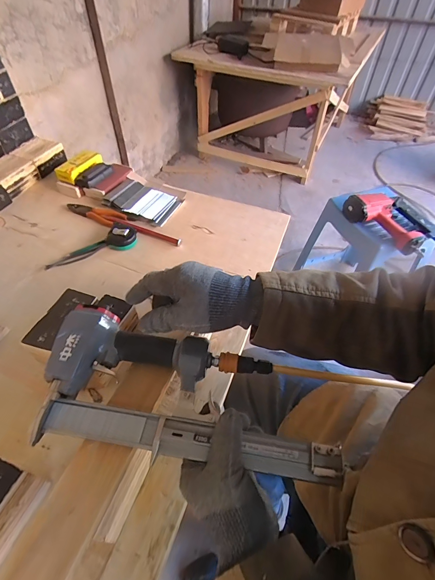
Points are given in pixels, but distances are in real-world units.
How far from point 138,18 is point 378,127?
6.096 feet

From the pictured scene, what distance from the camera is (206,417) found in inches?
13.69

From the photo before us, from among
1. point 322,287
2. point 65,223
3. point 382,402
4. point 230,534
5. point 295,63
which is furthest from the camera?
point 295,63

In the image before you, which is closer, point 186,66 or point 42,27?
point 42,27

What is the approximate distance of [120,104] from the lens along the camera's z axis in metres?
1.450

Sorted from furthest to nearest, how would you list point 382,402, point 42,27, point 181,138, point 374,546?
point 181,138, point 42,27, point 382,402, point 374,546

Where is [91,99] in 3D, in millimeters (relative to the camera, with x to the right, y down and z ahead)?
(-528, -797, 1288)

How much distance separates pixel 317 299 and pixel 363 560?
21.7cm

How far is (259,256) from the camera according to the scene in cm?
73.3

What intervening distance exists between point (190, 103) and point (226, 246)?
1.570 metres

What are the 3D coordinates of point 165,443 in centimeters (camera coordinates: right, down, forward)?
(-5.6, 16.3, 32.7)

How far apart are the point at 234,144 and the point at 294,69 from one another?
2.588 feet

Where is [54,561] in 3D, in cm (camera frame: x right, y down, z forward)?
(-14.4, 24.0, 27.1)

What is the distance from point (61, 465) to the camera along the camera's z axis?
1.425ft

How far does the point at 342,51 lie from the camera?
1.408 m

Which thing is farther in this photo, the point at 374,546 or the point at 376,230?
the point at 376,230

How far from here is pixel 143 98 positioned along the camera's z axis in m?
1.572

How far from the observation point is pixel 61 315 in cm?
49.6

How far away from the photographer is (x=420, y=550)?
19.9 centimetres

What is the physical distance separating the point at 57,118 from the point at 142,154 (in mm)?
610

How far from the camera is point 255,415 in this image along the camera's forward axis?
1.989ft

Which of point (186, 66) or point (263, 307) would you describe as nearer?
point (263, 307)

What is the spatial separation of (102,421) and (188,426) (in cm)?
9.8
